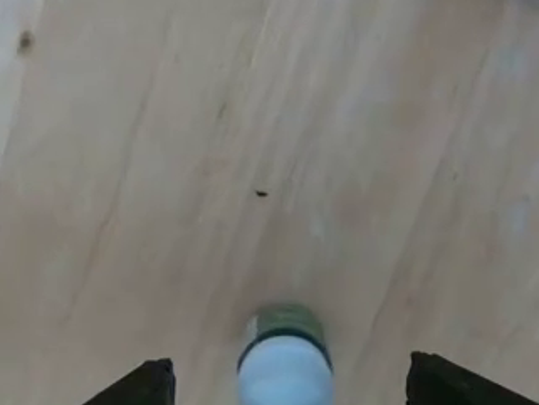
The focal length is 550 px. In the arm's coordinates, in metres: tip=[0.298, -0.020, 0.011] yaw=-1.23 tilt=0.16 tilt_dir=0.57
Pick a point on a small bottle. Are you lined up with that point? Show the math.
Small bottle: pixel (284, 378)
Where the gripper would land: (286, 369)
Offset right in the image ≈ -0.001 m
Offset up in the image ≈ 0.005 m
Image right, in the arm's axes = (cos(yaw), sin(yaw)) = (cos(-1.23), sin(-1.23)) = (0.334, -0.942)
Image up, in the arm's axes = (-sin(yaw), cos(yaw)) = (0.942, 0.334)
Move = offset right × image right + offset up × image up = -0.001 × (0.334, -0.942) + 0.005 × (0.942, 0.334) = (0.004, 0.003) m
New position = tip + move = (0.298, -0.020) + (0.004, 0.003) = (0.302, -0.017) m
Distance to move = √(0.004² + 0.003²) = 0.005 m
Lined up (within 0.02 m)? 0.005 < 0.02, so yes
